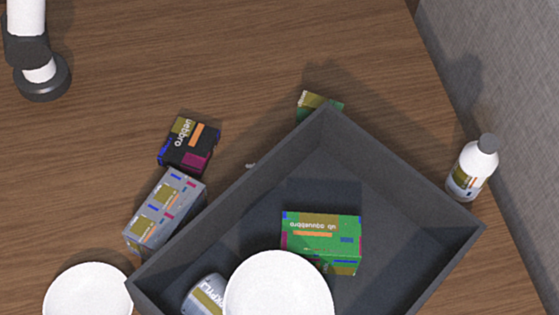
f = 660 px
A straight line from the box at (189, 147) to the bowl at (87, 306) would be 287 mm long.
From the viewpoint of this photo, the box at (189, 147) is 1059 mm away.
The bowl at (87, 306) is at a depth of 945 mm.
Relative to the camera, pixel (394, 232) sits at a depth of 1026 mm.
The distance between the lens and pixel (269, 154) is 951 mm.
